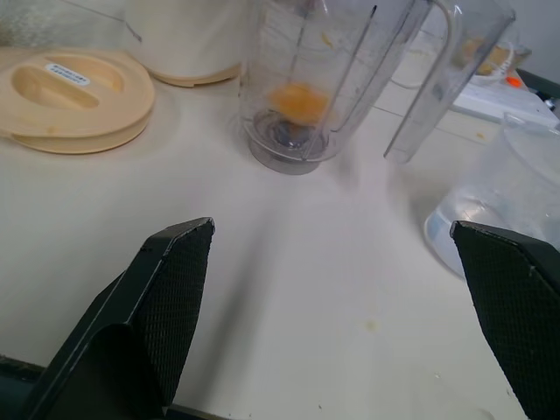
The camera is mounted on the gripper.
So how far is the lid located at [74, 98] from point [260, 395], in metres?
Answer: About 0.266 m
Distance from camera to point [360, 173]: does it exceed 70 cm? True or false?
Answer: False
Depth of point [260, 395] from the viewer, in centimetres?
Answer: About 18.9 cm
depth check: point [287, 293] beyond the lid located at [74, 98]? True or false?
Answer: False
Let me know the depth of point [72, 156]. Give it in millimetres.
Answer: About 262 mm
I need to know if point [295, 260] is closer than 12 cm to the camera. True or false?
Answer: False
